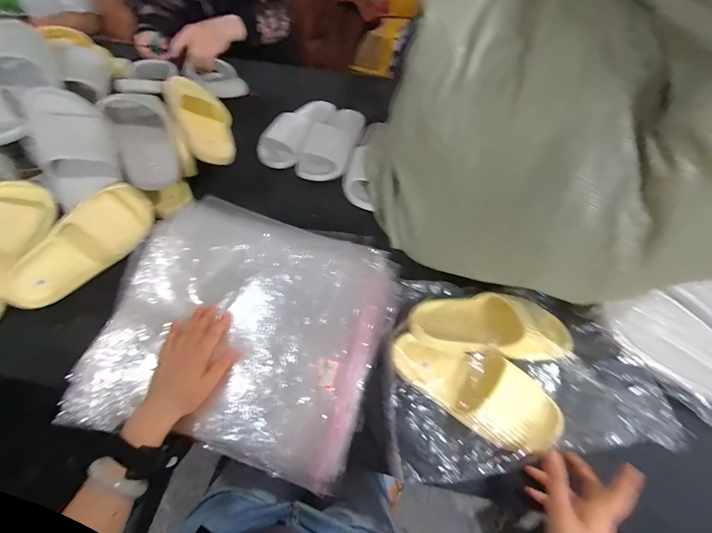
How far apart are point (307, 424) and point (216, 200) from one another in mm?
428

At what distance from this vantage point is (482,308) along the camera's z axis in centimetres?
49.1

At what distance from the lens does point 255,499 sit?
1.672ft

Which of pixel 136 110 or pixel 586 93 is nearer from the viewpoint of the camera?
pixel 586 93

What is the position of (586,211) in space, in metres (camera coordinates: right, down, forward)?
(0.263, -0.063, 0.351)

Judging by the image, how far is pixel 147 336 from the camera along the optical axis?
46.1 centimetres

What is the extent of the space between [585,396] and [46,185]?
2.869 feet

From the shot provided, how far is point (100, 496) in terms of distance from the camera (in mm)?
357

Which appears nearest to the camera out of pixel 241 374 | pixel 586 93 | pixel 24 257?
pixel 586 93

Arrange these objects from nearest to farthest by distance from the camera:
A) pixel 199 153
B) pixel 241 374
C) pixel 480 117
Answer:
pixel 480 117 < pixel 241 374 < pixel 199 153

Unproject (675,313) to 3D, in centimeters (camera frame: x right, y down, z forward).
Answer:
(47.7, 7.0, 45.9)

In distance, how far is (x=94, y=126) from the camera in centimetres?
52.8

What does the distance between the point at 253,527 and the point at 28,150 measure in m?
0.724

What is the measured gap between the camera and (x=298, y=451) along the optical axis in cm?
37.4

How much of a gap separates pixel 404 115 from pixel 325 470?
511 millimetres

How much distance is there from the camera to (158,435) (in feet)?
1.320

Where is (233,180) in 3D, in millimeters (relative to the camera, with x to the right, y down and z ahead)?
(-255, -179, 638)

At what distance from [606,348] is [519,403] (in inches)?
6.45

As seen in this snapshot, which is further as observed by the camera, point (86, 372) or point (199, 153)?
point (199, 153)

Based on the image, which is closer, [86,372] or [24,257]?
[86,372]

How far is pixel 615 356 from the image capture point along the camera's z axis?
435 millimetres

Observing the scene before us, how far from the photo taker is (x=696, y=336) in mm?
448

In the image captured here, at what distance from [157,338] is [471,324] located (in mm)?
482
